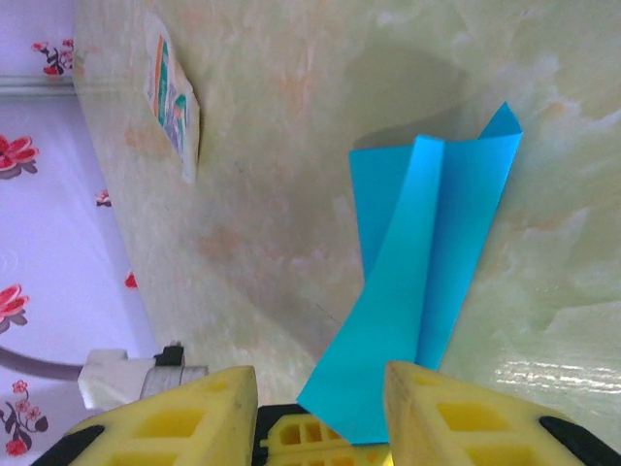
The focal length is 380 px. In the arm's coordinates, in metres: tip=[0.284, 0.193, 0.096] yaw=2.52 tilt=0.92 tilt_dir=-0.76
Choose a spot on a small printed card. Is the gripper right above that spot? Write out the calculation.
Small printed card: pixel (173, 103)
Spot straight below the gripper: (496, 283)
Gap right in the image: about -0.249 m
Gap up in the image: about 0.070 m
Image right, in the arm's axes = (cos(yaw), sin(yaw)) = (cos(2.52), sin(2.52)) = (-0.813, 0.582)
Image up, in the arm's axes = (-sin(yaw), cos(yaw)) = (-0.582, -0.813)
Move = gap right * image right + gap up * image up = -0.249 * (-0.813, 0.582) + 0.070 * (-0.582, -0.813) = (0.162, -0.202) m
Goal = tip + move = (0.284, 0.193) + (0.162, -0.202) = (0.446, -0.009) m
Length of the move = sqrt(0.162^2 + (-0.202)^2) = 0.259 m
Lined up (within 0.02 m)? 0.259 >= 0.02, so no
